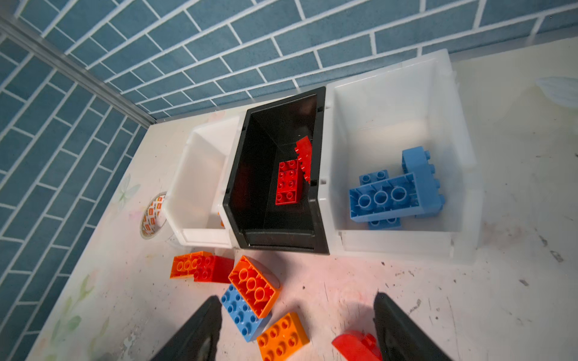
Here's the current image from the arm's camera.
As for point x=155, y=56 and the white bin near x=390, y=244, the farther away is point x=155, y=56.
As for point x=137, y=187 and point x=505, y=245, the farther away is point x=137, y=187.
As for point x=83, y=183 and point x=470, y=310, the farther away is point x=83, y=183.
As for point x=412, y=285 and point x=252, y=158, the farther away is point x=252, y=158.
Taking depth into account, point x=505, y=245 and the white bin near x=390, y=244 are 4 inches apart.
Point x=252, y=158 and point x=137, y=187 are 16 inches apart.
